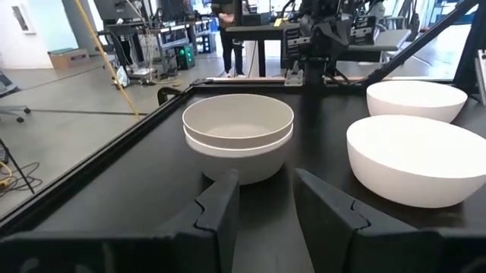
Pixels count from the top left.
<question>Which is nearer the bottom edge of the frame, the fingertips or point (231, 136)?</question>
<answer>The fingertips.</answer>
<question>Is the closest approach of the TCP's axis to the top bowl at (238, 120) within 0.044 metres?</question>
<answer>No.</answer>
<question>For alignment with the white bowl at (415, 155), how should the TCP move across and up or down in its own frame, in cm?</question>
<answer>24.0 centimetres right, 9.0 centimetres down.</answer>
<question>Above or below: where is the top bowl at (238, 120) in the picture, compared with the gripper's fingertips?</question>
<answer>Above.</answer>
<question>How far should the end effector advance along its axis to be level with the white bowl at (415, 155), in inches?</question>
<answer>9.2 inches.</answer>
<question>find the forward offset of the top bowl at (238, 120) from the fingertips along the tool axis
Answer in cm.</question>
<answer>31.6 centimetres.</answer>
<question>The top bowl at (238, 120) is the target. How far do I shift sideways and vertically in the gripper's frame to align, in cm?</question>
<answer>2.2 centimetres left, 6.1 centimetres down.</answer>
